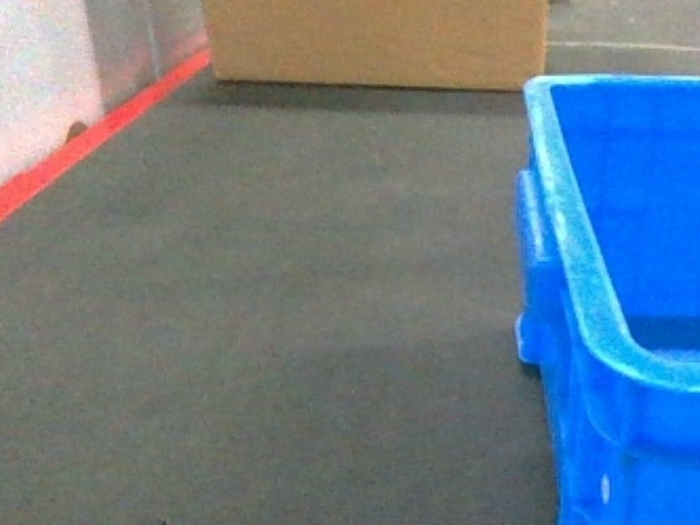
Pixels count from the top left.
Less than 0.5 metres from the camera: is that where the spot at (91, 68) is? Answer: no
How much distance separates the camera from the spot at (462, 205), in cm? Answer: Approximately 81.1 centimetres.
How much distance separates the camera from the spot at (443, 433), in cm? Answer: I'd say 47.9 centimetres.
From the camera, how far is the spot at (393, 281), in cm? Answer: 66.5 centimetres or so.
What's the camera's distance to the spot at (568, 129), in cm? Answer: About 51.4 centimetres from the camera.
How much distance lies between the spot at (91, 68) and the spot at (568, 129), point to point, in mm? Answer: 769 millimetres
